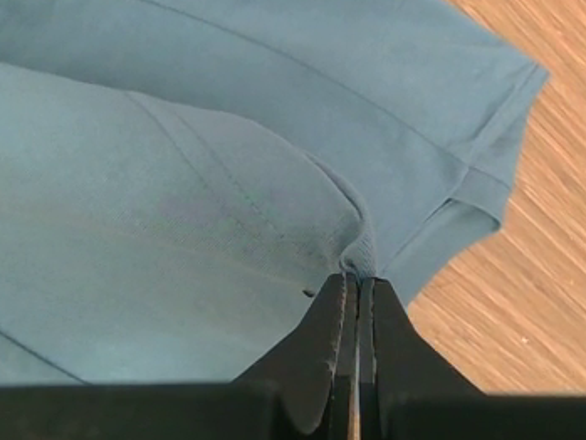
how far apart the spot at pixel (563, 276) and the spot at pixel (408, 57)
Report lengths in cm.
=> about 16.0 centimeters
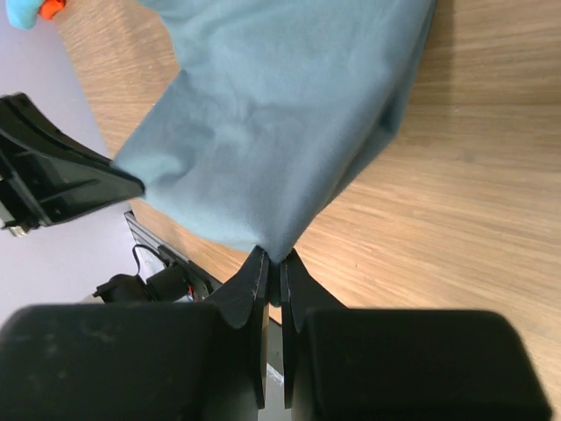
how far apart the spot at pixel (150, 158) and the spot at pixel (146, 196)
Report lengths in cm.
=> about 3.9 centimeters
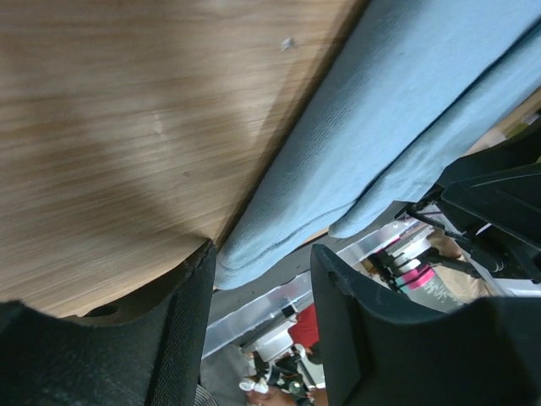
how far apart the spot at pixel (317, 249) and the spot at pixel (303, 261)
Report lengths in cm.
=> about 20.1 centimeters
